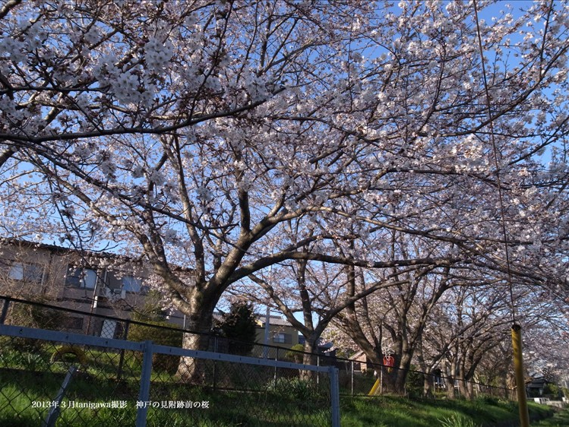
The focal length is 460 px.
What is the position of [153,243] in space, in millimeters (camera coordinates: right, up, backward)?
(-2799, -642, -9951)

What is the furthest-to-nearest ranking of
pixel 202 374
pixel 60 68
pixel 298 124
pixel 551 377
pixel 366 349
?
pixel 551 377 → pixel 366 349 → pixel 298 124 → pixel 202 374 → pixel 60 68

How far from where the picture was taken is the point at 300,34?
30.1 ft

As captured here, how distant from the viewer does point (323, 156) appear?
8.64 m

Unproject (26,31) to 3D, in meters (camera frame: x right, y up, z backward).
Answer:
(-2.29, 1.62, -4.13)

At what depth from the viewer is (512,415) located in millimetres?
18648

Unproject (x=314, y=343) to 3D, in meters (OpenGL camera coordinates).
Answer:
(0.90, -3.95, -14.09)

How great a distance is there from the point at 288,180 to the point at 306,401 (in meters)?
3.84

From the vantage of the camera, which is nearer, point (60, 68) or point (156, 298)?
point (60, 68)

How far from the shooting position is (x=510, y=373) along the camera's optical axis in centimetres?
4027

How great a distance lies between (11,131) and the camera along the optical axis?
483 cm

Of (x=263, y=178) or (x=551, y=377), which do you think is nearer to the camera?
(x=263, y=178)

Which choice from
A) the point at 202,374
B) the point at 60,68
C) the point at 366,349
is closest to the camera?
the point at 60,68

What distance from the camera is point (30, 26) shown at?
4170 mm

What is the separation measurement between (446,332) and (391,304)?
8.75m

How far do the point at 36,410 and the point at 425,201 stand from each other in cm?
887

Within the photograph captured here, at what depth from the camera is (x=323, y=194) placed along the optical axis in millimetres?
8657

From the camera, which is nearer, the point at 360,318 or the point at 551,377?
the point at 360,318

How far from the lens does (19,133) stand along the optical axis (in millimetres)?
4873

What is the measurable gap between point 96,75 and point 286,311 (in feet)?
37.0

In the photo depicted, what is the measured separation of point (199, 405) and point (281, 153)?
5.11 m

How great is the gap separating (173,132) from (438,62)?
191 inches

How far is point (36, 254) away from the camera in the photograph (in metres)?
16.6
